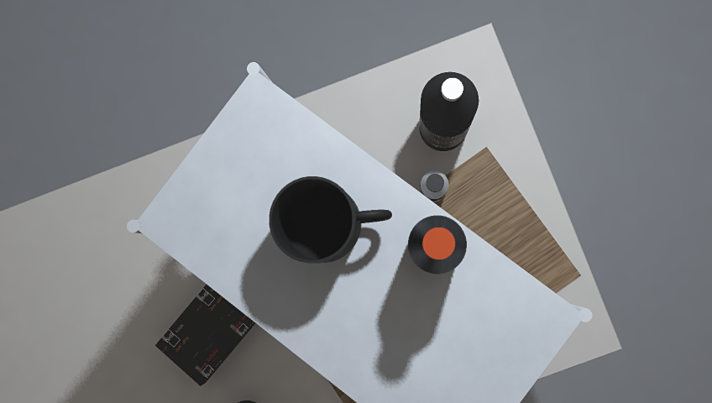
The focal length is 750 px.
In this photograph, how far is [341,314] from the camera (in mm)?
847

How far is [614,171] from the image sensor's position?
2273mm

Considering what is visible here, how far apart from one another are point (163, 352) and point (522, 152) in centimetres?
73.8

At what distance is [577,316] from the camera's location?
0.828 m

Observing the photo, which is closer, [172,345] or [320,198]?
[320,198]

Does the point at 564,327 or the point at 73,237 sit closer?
the point at 564,327

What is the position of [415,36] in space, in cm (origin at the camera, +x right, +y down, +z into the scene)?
(18.5, -51.7, 235.2)

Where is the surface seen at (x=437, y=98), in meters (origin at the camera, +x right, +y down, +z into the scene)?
(0.120, -0.150, 1.098)

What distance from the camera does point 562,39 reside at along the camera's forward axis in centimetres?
231.6

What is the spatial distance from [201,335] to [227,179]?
0.552 m

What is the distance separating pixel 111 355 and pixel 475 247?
0.831 meters

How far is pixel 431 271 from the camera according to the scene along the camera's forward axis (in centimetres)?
73.8

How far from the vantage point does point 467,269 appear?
33.09 inches

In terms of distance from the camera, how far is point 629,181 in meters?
2.267

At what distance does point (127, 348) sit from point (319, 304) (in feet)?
2.207

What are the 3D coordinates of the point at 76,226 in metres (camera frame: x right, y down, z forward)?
(-0.524, 0.046, 1.409)

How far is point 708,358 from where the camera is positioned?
2210mm

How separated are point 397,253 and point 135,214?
2.362 feet

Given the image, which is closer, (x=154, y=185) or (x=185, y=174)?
(x=185, y=174)

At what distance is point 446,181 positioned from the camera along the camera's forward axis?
1.276m

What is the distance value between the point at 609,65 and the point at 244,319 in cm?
150.7
